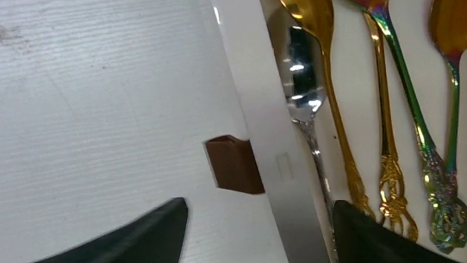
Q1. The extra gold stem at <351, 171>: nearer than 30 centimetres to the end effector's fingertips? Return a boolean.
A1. true

